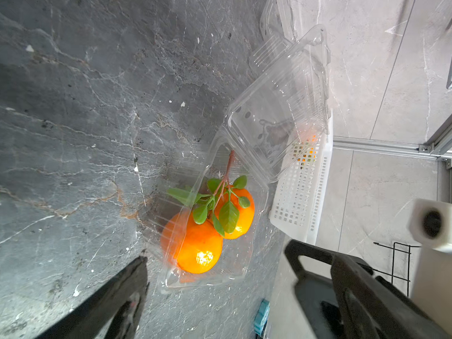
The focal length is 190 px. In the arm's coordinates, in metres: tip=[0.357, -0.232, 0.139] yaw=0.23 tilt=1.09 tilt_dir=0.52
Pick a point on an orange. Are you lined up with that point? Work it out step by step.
Orange: at (198, 256)
Going straight down, the gripper lands at: (107, 213)
Offset right in the picture: about 0.041 m
Offset up in the picture: about -0.045 m
Picture right, in the arm's axes = (cos(yaw), sin(yaw)) = (cos(0.23), sin(0.23)) = (0.974, 0.228)
Picture up, in the arm's axes = (-sin(yaw), cos(yaw)) = (-0.228, 0.974)
Move = offset right * picture right + offset up * picture up = 0.041 * (0.974, 0.228) + (-0.045) * (-0.228, 0.974) = (0.050, -0.034) m
Target = tip + move = (0.357, -0.232) + (0.050, -0.034) = (0.407, -0.266) m
Length of the move = sqrt(0.050^2 + (-0.034)^2) = 0.060 m
Lined up (within 0.02 m)? 0.060 >= 0.02, so no
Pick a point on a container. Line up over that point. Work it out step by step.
Container: at (251, 136)
Going straight down, the gripper lands at: (107, 213)
Offset right in the picture: about 0.242 m
Offset up in the picture: about 0.039 m
Picture right, in the arm's axes = (cos(yaw), sin(yaw)) = (cos(0.23), sin(0.23)) = (0.974, 0.228)
Picture up, in the arm's axes = (-sin(yaw), cos(yaw)) = (-0.228, 0.974)
Move = offset right * picture right + offset up * picture up = 0.242 * (0.974, 0.228) + 0.039 * (-0.228, 0.974) = (0.227, 0.093) m
Target = tip + move = (0.357, -0.232) + (0.227, 0.093) = (0.584, -0.139) m
Length of the move = sqrt(0.227^2 + 0.093^2) = 0.245 m
Lined up before the move (within 0.02 m)? 0.245 >= 0.02, so no
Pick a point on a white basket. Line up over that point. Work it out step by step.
White basket: at (297, 202)
Going straight down, the gripper lands at: (107, 213)
Offset right in the picture: about 0.366 m
Offset up in the picture: about -0.117 m (measured in the arm's xy plane; from this camera angle, the point appears above the landing spot)
Picture right, in the arm's axes = (cos(yaw), sin(yaw)) = (cos(0.23), sin(0.23)) = (0.974, 0.228)
Picture up, in the arm's axes = (-sin(yaw), cos(yaw)) = (-0.228, 0.974)
Move = offset right * picture right + offset up * picture up = 0.366 * (0.974, 0.228) + (-0.117) * (-0.228, 0.974) = (0.383, -0.031) m
Target = tip + move = (0.357, -0.232) + (0.383, -0.031) = (0.740, -0.263) m
Length of the move = sqrt(0.383^2 + (-0.031)^2) = 0.384 m
Lined up before the move (within 0.02 m)? 0.384 >= 0.02, so no
